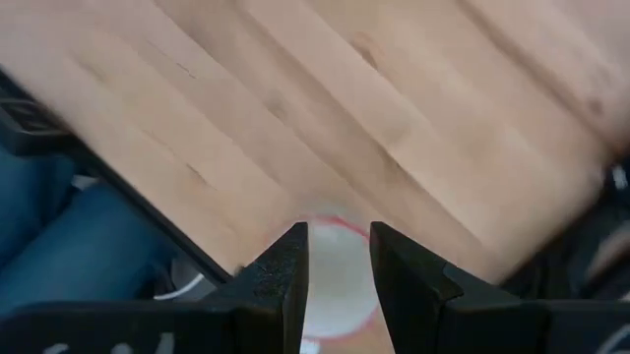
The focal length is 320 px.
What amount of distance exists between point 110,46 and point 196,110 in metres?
0.105

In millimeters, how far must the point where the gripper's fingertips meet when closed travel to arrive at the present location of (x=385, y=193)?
199

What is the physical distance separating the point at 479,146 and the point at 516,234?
0.089m

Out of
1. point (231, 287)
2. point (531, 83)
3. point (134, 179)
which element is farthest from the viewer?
point (134, 179)

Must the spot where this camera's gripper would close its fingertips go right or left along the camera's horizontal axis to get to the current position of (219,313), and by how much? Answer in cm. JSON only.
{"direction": "left", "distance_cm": 2.1}

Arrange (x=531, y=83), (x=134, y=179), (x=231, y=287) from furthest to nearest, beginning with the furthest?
(x=134, y=179) → (x=531, y=83) → (x=231, y=287)

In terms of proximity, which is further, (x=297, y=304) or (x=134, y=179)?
(x=134, y=179)

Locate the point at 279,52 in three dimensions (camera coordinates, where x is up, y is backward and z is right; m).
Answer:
(0.115, -0.293, -0.033)

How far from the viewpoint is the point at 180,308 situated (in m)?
0.035

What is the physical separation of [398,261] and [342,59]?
24.5 cm

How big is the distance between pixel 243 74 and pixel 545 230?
0.313m

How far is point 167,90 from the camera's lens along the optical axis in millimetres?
307

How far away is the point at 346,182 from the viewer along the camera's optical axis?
30.2 cm

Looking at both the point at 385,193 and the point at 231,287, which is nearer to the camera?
the point at 231,287

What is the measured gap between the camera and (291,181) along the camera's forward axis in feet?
1.005

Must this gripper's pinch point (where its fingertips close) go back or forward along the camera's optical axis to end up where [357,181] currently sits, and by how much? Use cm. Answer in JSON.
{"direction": "forward", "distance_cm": 19.2}

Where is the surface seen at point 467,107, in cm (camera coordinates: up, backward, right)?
(6.3, -28.4, 13.6)

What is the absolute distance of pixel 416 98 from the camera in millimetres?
287

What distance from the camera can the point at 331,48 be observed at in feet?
0.947

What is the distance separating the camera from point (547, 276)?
0.281 m

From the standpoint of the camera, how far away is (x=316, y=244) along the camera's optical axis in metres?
0.312

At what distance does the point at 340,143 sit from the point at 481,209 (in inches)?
5.68

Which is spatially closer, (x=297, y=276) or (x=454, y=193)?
(x=297, y=276)

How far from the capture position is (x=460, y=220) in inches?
11.70

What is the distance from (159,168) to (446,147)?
275 millimetres

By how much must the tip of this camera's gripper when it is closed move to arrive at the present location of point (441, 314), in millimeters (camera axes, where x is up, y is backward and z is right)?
(-7, 49, 13)

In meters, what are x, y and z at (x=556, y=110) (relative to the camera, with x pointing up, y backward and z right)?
(0.059, -0.278, 0.211)
